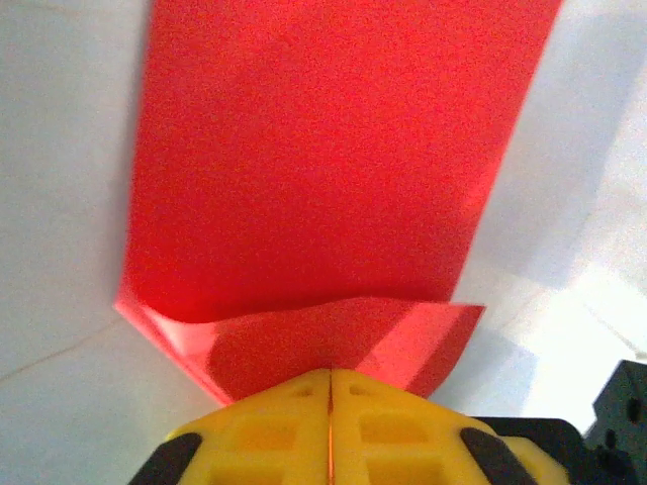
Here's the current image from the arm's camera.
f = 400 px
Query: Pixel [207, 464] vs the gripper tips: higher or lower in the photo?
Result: lower
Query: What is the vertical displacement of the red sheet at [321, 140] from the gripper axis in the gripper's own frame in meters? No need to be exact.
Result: up by 0.06m
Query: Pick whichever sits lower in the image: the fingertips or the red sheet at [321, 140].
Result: the fingertips
